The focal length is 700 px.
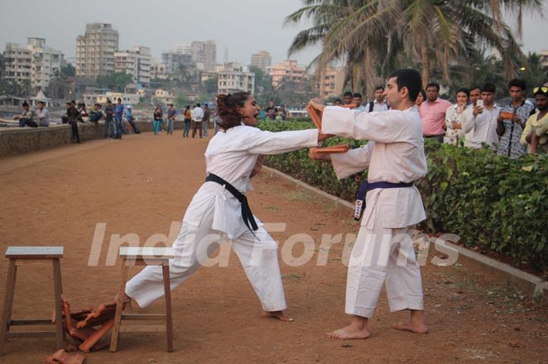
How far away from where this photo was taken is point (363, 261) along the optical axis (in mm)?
5188

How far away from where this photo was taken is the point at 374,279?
519 cm

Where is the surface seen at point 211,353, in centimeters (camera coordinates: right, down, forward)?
(-43, 119, 485)

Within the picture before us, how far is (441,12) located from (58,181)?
44.0 ft

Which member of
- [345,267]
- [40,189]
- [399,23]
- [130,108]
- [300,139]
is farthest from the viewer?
[130,108]

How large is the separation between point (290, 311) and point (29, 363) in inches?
87.7

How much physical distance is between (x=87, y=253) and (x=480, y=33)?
1893cm

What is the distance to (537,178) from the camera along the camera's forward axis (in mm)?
6406

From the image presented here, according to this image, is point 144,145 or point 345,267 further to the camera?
point 144,145

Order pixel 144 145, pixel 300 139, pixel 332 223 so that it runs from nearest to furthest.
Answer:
pixel 300 139
pixel 332 223
pixel 144 145

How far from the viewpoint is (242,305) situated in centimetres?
610

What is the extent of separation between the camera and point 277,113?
3128 centimetres

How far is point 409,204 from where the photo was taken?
17.1ft

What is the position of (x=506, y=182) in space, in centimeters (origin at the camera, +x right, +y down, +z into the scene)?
(228, 0, 690)

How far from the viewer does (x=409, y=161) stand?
17.0 feet

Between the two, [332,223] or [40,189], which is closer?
[332,223]

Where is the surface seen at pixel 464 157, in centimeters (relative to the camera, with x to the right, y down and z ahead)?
(219, -28, 809)

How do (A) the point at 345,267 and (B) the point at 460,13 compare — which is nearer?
(A) the point at 345,267

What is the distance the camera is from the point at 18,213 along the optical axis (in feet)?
33.2

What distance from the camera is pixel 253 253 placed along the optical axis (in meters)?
5.55

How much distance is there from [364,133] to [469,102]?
880cm

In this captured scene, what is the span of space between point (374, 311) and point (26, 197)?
7651mm

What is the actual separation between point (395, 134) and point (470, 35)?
809 inches
